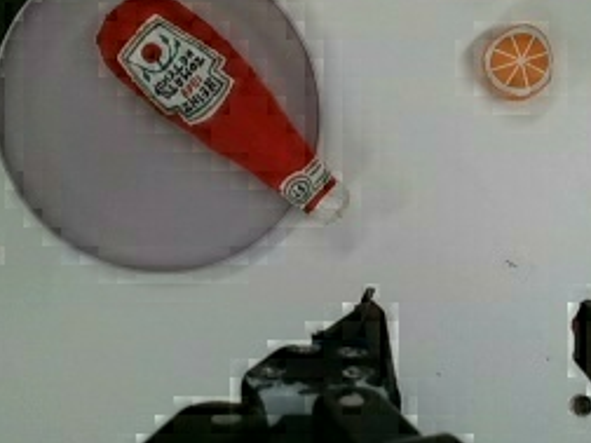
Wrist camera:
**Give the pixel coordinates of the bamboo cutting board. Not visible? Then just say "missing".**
missing

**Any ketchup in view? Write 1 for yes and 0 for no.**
1

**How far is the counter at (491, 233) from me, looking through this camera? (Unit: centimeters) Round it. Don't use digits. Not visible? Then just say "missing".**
fifty-five centimetres

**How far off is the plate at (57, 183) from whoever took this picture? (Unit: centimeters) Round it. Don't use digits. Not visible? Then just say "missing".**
fifty-three centimetres

